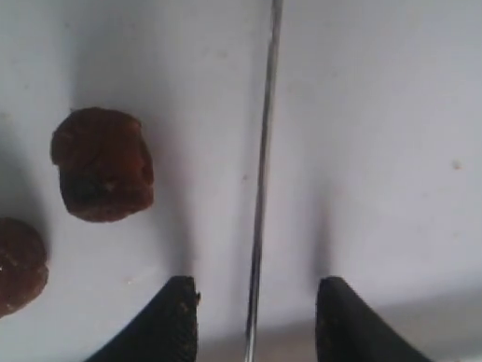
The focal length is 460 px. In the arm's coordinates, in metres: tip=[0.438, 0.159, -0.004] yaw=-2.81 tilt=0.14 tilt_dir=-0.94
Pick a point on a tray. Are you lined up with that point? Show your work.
Tray: at (413, 162)
Going straight down, the gripper lands at: (255, 291)
Error right in the image: about 0.041 m
Error up in the image: about 0.037 m
Image right, in the arm's axes = (cos(yaw), sin(yaw)) = (cos(-2.81), sin(-2.81)) = (-0.946, -0.326)
Image up, in the arm's axes = (-sin(yaw), cos(yaw)) = (0.326, -0.946)
Move = error right * image right + error up * image up = 0.041 * (-0.946, -0.326) + 0.037 * (0.326, -0.946) = (-0.027, -0.048) m
Goal = tip + move = (0.438, 0.159) + (-0.027, -0.048) = (0.411, 0.111) m
Length of the move = sqrt((-0.027)^2 + (-0.048)^2) = 0.055 m
Lined up (within 0.02 m)? 0.055 >= 0.02, so no
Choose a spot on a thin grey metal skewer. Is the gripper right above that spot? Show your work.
Thin grey metal skewer: at (267, 165)
Going straight down, the gripper lands at: (255, 291)
Error right in the image: about 0.002 m
Error up in the image: about 0.035 m
Image right, in the arm's axes = (cos(yaw), sin(yaw)) = (cos(-2.81), sin(-2.81)) = (-0.946, -0.326)
Image up, in the arm's axes = (-sin(yaw), cos(yaw)) = (0.326, -0.946)
Move = error right * image right + error up * image up = 0.002 * (-0.946, -0.326) + 0.035 * (0.326, -0.946) = (0.010, -0.034) m
Goal = tip + move = (0.438, 0.159) + (0.010, -0.034) = (0.448, 0.125) m
Length of the move = sqrt(0.010^2 + (-0.034)^2) = 0.035 m
Lined up (within 0.02 m)? 0.035 >= 0.02, so no
